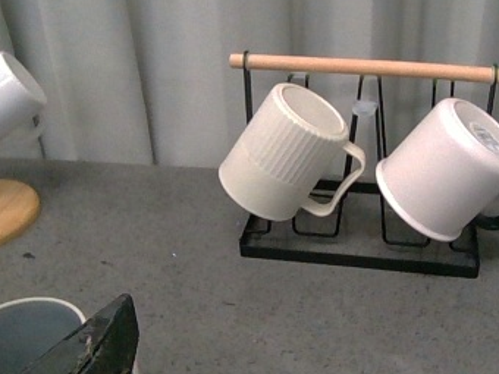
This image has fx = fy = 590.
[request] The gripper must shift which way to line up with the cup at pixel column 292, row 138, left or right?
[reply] Left
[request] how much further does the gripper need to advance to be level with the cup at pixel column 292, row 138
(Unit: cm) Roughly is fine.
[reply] Approximately 35 centimetres
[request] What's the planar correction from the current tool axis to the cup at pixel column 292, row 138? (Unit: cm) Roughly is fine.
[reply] 3 centimetres to the left and 14 centimetres down
